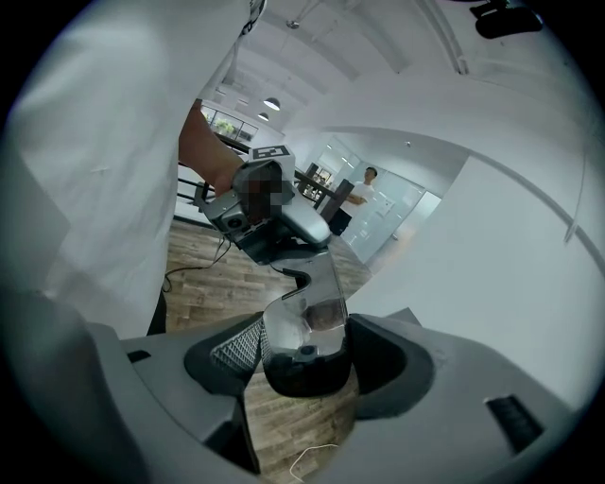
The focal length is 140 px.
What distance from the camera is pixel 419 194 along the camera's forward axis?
2286 mm

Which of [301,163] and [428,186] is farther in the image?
[301,163]

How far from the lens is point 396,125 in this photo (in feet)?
3.797

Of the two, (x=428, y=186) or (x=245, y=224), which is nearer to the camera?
(x=245, y=224)

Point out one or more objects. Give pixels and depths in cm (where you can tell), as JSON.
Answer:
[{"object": "glasses", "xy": [317, 303]}, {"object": "person", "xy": [364, 194], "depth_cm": 195.8}]

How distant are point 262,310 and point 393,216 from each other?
116.25 inches

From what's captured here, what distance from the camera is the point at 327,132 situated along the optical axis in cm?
283.3

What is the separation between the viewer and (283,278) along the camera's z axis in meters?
1.546

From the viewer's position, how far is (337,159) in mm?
3507

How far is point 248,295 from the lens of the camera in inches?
46.45

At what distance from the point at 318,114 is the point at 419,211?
308.9 cm

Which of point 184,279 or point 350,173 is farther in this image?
point 350,173

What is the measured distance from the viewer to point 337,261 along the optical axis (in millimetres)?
2518

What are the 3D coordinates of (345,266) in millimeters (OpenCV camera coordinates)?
(744, 421, 2557)

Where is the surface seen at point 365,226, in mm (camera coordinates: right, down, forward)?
(1419, -398, 3203)

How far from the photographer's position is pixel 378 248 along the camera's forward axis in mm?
2876

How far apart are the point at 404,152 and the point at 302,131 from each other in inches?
103.76

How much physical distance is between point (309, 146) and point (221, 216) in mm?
3770
